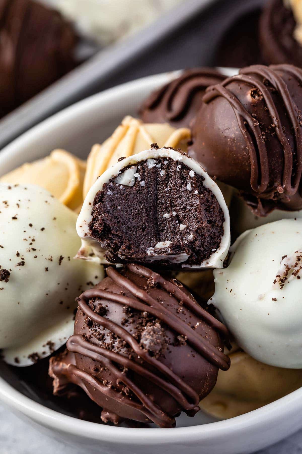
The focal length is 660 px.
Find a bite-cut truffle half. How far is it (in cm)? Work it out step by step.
Position in the image: (155, 213)
Endpoints: (80, 212), (228, 216)
Apparent span = √((228 − 80)² + (216 − 212)²) = 148 px
Physical span ≈ 3.1 cm
Distance = focal length × physical span / apparent span = 660 × 3.1 / 148 = 13.8 cm
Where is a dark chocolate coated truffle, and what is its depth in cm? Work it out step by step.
Position in the image: (142, 348)
Endpoints: (71, 336), (229, 365)
Apparent span = √((229 − 71)² + (365 − 336)²) = 161 px
Physical span ≈ 3.2 cm
Distance = focal length × physical span / apparent span = 660 × 3.2 / 161 = 13.1 cm
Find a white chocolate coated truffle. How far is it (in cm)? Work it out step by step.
Position in the image: (130, 180)
Endpoints: (84, 199), (228, 217)
Apparent span = √((228 − 84)² + (217 − 199)²) = 145 px
Physical span ≈ 3.0 cm
Distance = focal length × physical span / apparent span = 660 × 3.0 / 145 = 13.7 cm
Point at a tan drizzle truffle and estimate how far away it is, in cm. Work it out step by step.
Position in the image: (130, 145)
Endpoints: (87, 164), (187, 128)
Apparent span = √((187 − 87)² + (164 − 128)²) = 106 px
Physical span ≈ 2.7 cm
Distance = focal length × physical span / apparent span = 660 × 2.7 / 106 = 16.8 cm
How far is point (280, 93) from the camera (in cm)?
14.0
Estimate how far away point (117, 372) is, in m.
0.129
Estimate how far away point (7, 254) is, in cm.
14.5
